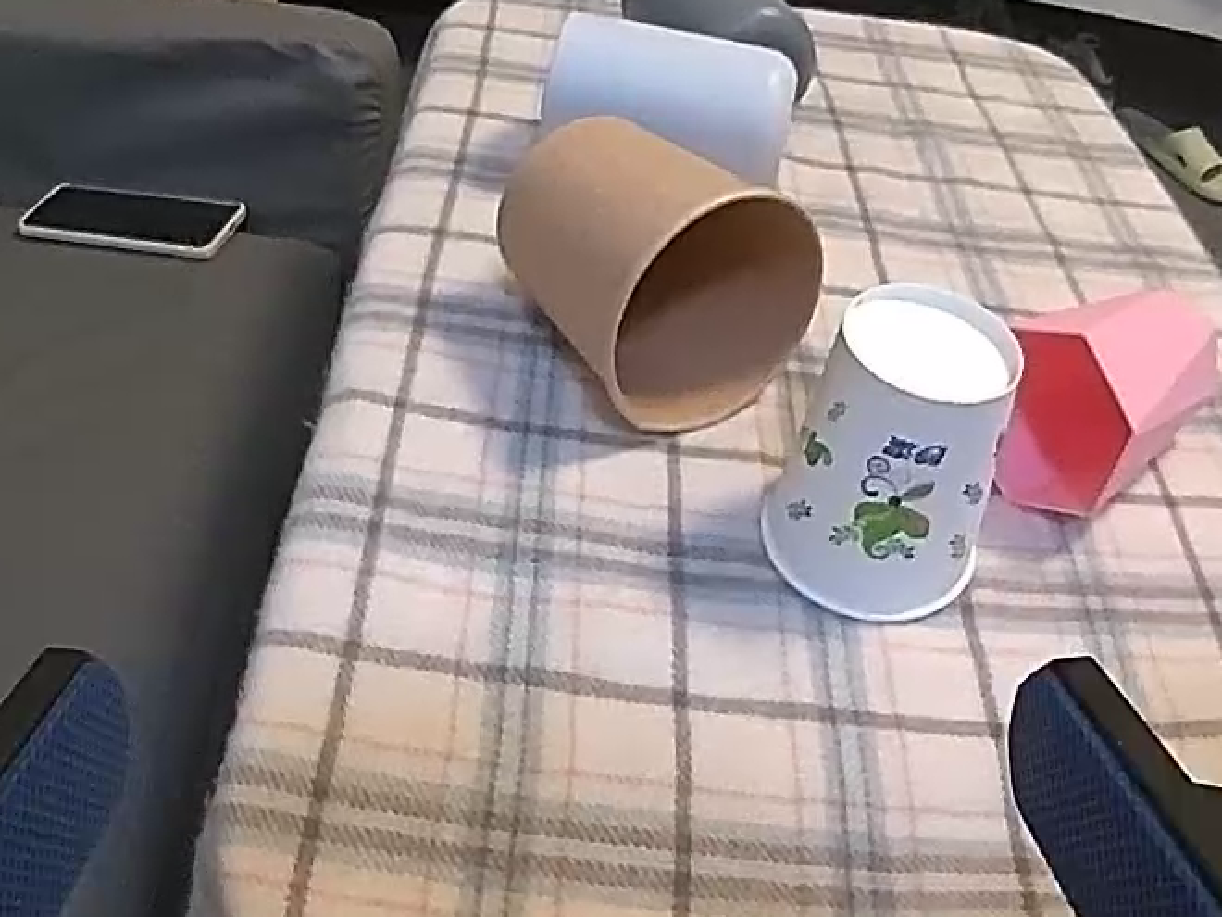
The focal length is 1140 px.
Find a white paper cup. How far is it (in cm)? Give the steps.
Pixel: (880, 497)
Edge pixels: (851, 615), (926, 288)
Apparent size = sqrt((926 - 851)^2 + (615 - 288)^2) = 335 px
Physical size: about 9.8 cm
Depth = focal length * physical size / apparent size = 1140 * 9.8 / 335 = 33.3 cm
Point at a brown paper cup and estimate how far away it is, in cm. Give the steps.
Pixel: (684, 338)
Edge pixels: (502, 207), (790, 351)
Apparent size = sqrt((790 - 502)^2 + (351 - 207)^2) = 322 px
Physical size: about 11.3 cm
Depth = focal length * physical size / apparent size = 1140 * 11.3 / 322 = 40.0 cm
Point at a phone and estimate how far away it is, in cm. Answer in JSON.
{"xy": [108, 221], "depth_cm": 78.2}
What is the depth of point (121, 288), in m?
0.738
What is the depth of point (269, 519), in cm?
63.0
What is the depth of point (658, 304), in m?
0.430
